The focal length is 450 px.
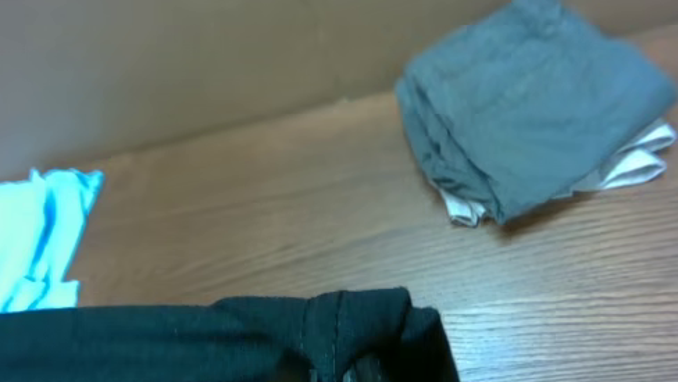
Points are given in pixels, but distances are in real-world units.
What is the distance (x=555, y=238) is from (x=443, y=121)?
0.667 feet

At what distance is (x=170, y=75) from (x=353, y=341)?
2.382 ft

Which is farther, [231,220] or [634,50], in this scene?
[231,220]

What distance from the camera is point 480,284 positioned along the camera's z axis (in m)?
0.572

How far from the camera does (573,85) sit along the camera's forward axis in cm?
55.5

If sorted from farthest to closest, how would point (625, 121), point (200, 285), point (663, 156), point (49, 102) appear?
point (49, 102) → point (200, 285) → point (663, 156) → point (625, 121)

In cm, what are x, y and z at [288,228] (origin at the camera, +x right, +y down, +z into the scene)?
(-7.8, 5.7, 69.1)

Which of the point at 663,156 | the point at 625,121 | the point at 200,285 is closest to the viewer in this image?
the point at 625,121

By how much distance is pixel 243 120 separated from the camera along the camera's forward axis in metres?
0.828

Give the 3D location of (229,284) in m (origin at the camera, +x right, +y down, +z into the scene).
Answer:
(-0.163, 0.139, 0.673)

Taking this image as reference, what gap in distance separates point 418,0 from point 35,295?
0.771 metres

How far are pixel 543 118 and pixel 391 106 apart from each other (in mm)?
260

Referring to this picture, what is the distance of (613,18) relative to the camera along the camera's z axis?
2.258ft

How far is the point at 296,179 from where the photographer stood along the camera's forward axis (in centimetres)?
73.1

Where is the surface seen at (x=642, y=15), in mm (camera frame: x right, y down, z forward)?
(463, -267, 686)

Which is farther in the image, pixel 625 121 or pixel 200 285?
pixel 200 285

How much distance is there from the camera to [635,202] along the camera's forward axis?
566 mm

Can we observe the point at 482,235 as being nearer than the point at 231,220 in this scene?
Yes

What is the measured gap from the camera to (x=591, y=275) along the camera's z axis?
1.772ft

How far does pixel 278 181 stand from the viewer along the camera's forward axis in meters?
0.740

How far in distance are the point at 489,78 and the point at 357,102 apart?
0.238 metres

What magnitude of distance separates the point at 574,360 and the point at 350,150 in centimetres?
41.6

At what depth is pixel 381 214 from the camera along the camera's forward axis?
658 millimetres
